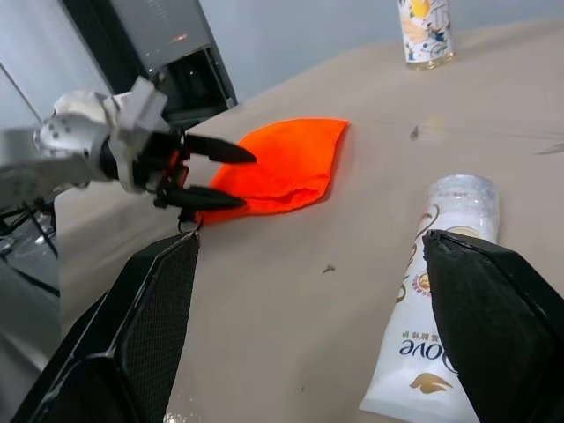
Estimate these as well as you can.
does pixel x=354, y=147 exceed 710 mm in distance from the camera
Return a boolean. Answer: False
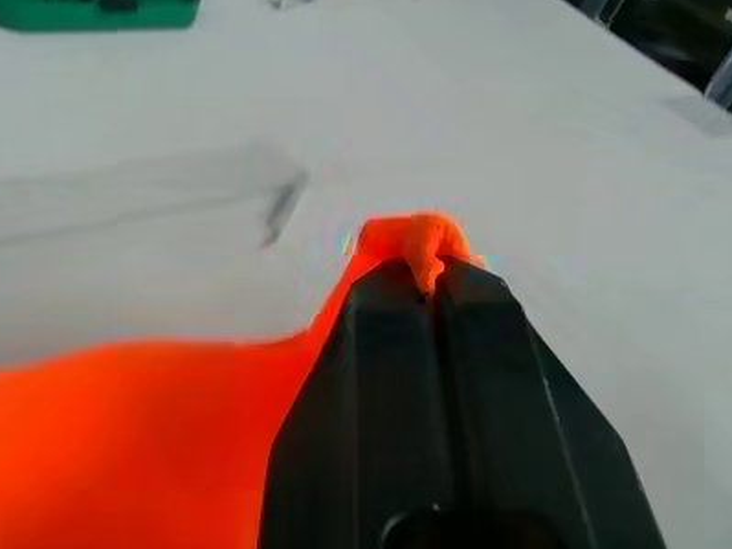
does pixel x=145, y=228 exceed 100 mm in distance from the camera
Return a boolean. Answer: True
